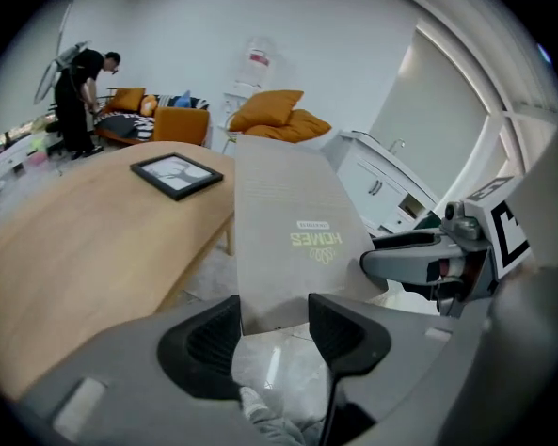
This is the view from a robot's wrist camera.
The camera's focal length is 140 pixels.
Going straight from the spot at pixel x=322, y=240 to the book located at x=289, y=215 covers thirty-six millimetres.
Seen from the camera, the spot at pixel x=261, y=229 lies at a depth of one hundred twelve millimetres.
The camera sees the spot at pixel x=168, y=263 at a depth of one hundred fifty-two millimetres.
The spot at pixel x=322, y=240 is at a depth of one hundred twenty-one millimetres.
Checking the spot at pixel x=247, y=218 against the spot at pixel x=205, y=134, the one with less depth is the spot at pixel x=247, y=218.
